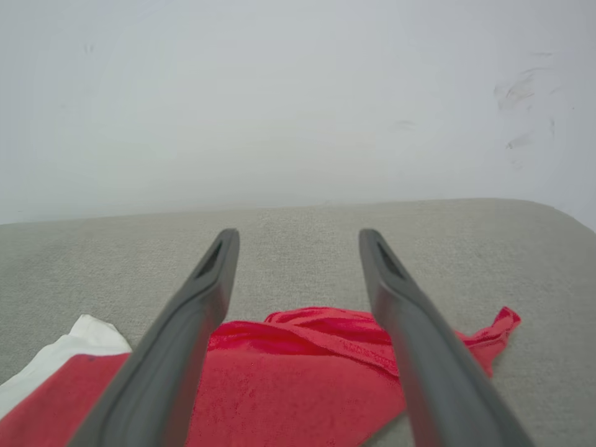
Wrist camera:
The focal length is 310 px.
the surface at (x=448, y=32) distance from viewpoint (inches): 18.3
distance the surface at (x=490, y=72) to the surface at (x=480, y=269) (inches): 14.7
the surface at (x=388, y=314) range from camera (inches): 3.3
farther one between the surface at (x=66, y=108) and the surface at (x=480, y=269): surface at (x=66, y=108)
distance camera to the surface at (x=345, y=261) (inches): 12.8
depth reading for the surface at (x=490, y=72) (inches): 19.3
